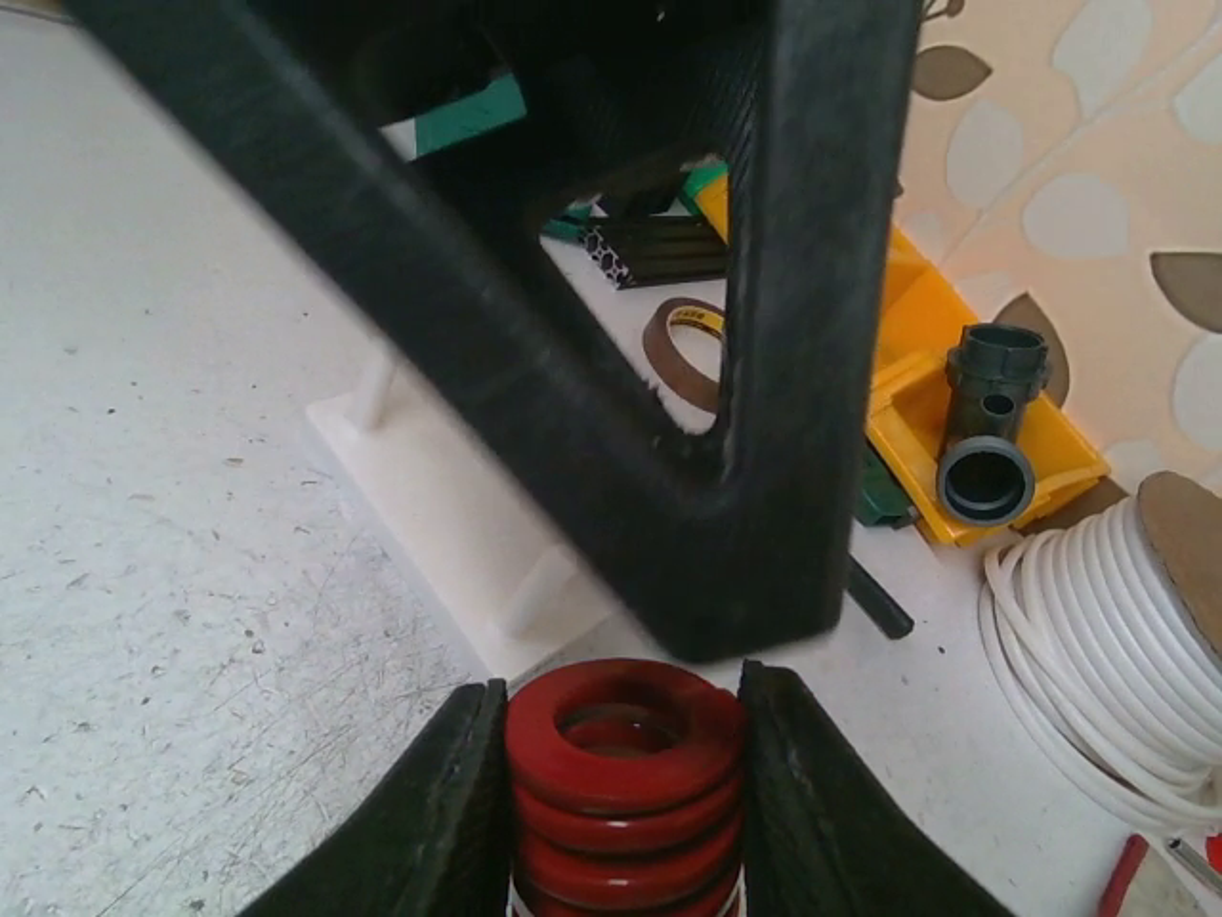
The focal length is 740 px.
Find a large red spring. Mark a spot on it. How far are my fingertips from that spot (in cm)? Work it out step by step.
Where the fingertips would meet: pixel (612, 711), depth ≈ 9.6 cm
Large red spring: pixel (625, 830), depth ≈ 7.7 cm
Ahead = object depth - fingertip depth = 7.7 - 9.6 = -1.9 cm
Right of the fingertips ≈ 0.1 cm
Down from the fingertips ≈ 0.6 cm
Straight-line distance = sqrt(ahead^2 + right^2 + down^2) = sqrt((-1.9)^2 + 0.1^2 + 0.6^2) = 2.0 cm
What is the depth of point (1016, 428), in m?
0.489
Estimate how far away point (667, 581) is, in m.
0.069
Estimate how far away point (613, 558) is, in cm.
6.9
